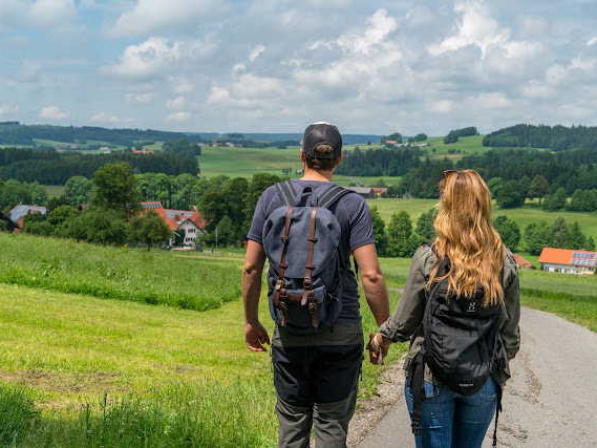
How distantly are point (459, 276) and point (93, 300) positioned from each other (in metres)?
13.4

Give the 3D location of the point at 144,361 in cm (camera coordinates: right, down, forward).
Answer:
(-221, 197, 906)

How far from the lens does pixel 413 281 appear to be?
3597 millimetres

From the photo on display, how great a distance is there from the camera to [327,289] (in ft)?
11.8

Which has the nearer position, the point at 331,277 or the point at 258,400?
the point at 331,277

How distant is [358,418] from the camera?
6501mm

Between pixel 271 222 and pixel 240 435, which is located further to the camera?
pixel 240 435

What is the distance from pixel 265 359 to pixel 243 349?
1.13 meters

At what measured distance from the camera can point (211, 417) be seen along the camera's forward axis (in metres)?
5.32

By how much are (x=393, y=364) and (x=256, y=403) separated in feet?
12.7

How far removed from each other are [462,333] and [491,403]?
0.51 meters

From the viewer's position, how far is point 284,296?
356cm

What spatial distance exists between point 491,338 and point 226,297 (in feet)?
53.6

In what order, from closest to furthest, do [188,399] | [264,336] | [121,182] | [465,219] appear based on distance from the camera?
[465,219], [264,336], [188,399], [121,182]

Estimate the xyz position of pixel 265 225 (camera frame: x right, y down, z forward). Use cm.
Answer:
(-19, 1, 368)

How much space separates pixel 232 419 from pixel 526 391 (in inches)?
175

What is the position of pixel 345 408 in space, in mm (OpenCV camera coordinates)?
(284, 1111, 3784)

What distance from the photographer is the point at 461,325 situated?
344cm

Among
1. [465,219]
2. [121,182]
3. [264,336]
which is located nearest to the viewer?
[465,219]

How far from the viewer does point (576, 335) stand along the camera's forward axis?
14.7 m

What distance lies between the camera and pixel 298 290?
3547mm

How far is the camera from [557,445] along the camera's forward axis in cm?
596

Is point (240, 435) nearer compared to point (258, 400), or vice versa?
point (240, 435)
